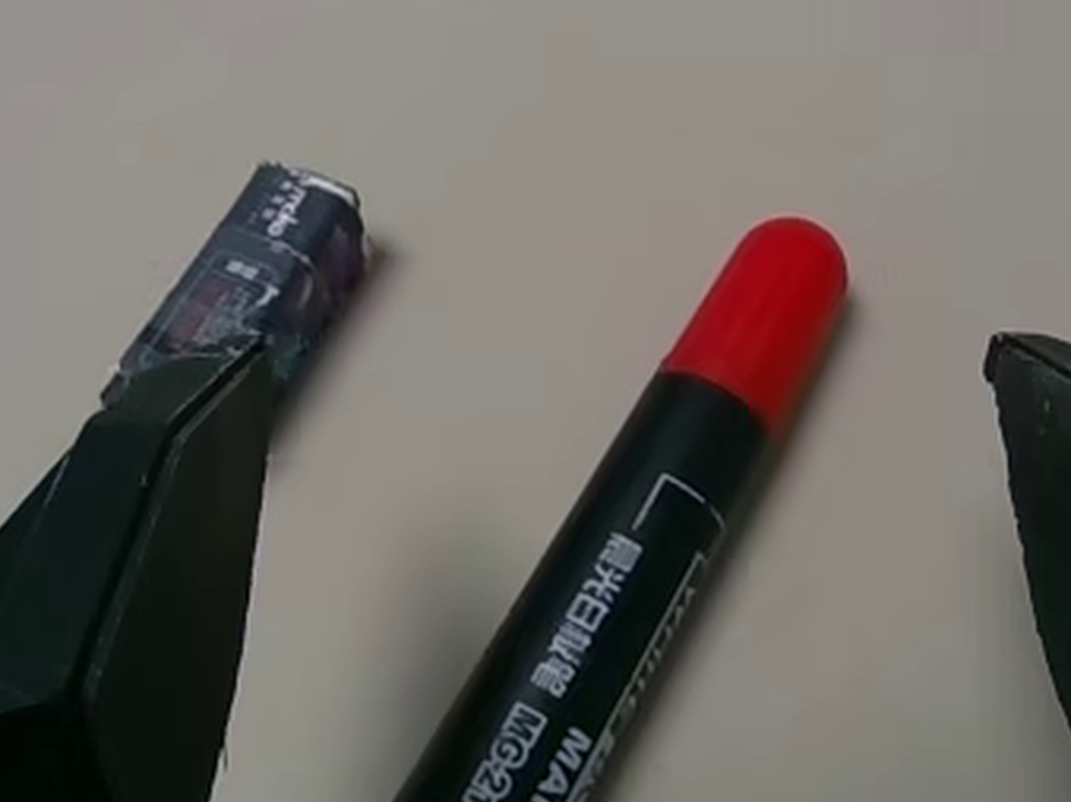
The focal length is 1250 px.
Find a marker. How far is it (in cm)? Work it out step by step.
Position in the image: (633, 563)
Edges: (570, 511), (697, 588)
Span in pixels = √((697 - 570)² + (588 - 511)²) = 149 px
Real span ≈ 1.8 cm
Distance = focal length × real span / span in pixels = 1250 × 1.8 / 149 = 15.1 cm
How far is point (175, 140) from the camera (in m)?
0.195
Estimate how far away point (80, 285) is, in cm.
18.1
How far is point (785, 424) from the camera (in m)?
0.172
